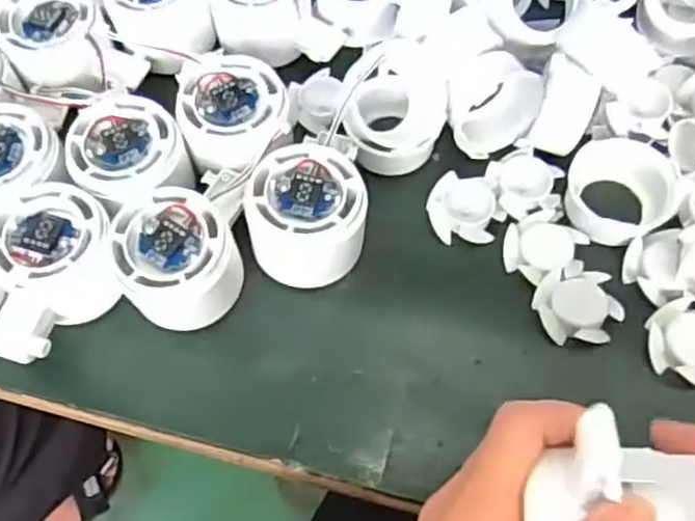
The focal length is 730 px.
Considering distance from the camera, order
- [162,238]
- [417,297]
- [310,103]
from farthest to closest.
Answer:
[310,103], [417,297], [162,238]

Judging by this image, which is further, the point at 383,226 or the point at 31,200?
the point at 383,226

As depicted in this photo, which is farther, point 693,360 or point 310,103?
point 310,103

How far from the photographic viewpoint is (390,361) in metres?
0.363

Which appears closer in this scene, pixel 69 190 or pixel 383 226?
pixel 69 190

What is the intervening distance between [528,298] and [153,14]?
258 millimetres

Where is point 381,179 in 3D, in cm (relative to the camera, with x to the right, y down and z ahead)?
(1.9, -4.6, 40.7)

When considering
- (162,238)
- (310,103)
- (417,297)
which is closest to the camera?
(162,238)

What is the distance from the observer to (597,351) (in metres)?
0.360

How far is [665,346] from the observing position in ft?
1.147

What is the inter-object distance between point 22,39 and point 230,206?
0.153 meters

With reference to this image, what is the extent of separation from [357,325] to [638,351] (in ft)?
0.449

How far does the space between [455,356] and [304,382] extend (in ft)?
0.249

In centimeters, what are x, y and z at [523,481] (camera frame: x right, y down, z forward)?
(5.8, 7.3, 24.3)

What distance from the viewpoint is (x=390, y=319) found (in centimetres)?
37.2

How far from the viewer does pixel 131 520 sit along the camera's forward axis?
1.011 meters

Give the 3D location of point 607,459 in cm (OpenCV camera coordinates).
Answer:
(7.8, 6.0, 22.1)

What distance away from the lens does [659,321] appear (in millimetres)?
355

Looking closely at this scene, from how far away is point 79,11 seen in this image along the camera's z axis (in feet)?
1.329

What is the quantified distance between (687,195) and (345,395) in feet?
0.664

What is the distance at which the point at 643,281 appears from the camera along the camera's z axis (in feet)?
1.213

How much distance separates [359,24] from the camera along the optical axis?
0.427 m

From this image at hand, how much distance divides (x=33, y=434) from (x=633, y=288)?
440 millimetres
